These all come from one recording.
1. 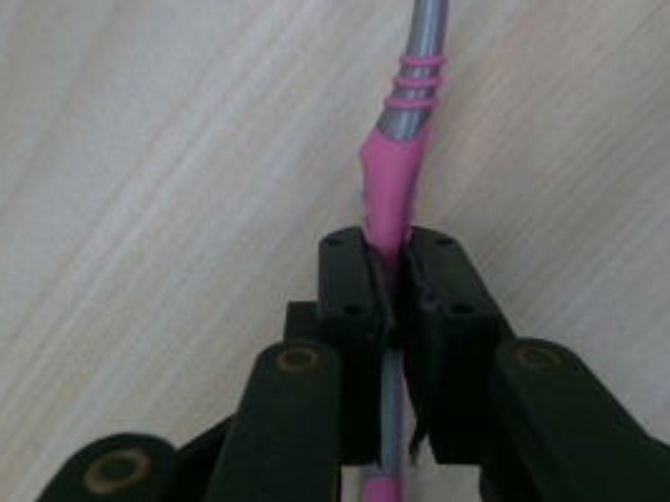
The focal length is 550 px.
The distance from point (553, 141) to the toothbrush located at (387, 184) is 0.041 meters.
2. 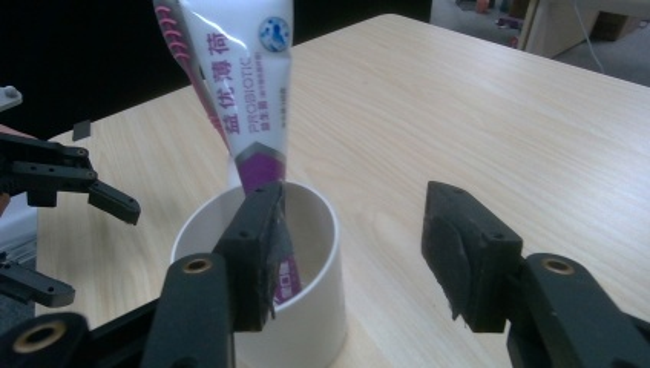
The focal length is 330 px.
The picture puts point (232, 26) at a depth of 0.123 meters.
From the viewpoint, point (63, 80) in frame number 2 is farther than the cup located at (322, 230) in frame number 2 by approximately 0.403 meters.
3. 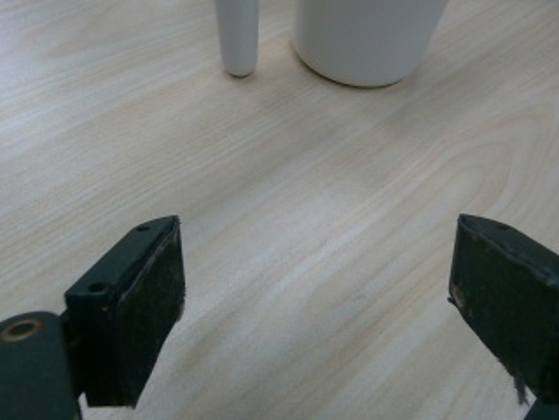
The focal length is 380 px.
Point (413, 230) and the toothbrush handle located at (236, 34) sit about 0.114 meters from each other.
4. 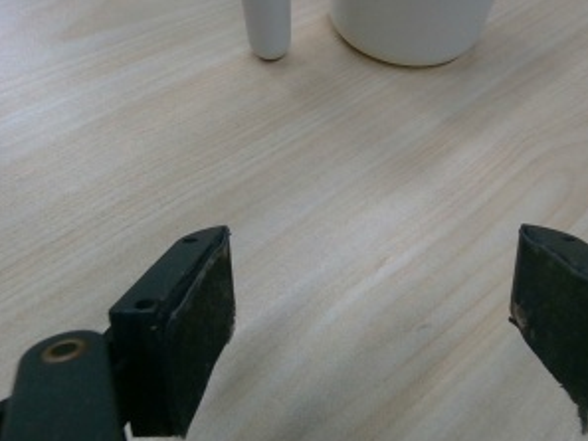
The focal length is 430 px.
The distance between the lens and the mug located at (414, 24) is 0.165 meters.
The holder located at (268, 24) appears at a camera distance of 0.167 meters.
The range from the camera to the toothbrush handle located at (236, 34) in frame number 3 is 0.169 meters.
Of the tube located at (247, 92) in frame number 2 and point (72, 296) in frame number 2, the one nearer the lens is the tube located at (247, 92) in frame number 2.
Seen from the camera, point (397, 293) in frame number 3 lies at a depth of 0.133 meters.
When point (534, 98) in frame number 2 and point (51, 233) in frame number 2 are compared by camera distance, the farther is point (534, 98) in frame number 2.
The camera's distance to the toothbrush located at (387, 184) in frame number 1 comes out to 0.090 meters.
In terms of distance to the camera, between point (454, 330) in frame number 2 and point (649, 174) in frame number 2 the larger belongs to point (649, 174) in frame number 2.
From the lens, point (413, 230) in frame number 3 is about 0.148 meters away.
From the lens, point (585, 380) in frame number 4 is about 0.068 meters away.
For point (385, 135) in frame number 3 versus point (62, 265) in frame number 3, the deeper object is point (385, 135) in frame number 3.
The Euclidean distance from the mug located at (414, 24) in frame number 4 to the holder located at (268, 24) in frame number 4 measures 0.057 meters.
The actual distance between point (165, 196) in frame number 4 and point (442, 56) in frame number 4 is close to 0.126 meters.
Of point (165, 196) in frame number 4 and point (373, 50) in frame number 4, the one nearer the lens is point (165, 196) in frame number 4.
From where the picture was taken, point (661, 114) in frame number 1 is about 0.105 meters away.
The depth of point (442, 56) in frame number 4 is 0.177 meters.
